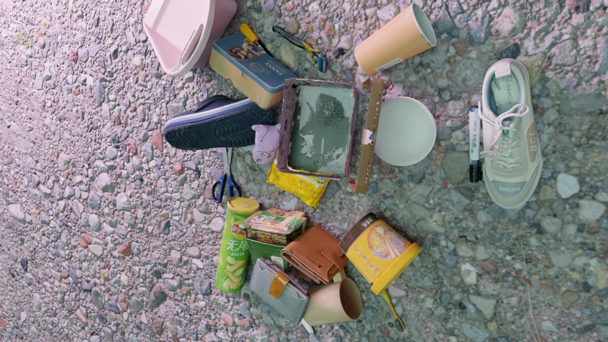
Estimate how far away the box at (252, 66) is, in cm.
85.9
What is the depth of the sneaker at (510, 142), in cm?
67.9
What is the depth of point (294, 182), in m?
0.87
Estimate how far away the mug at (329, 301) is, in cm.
90.1
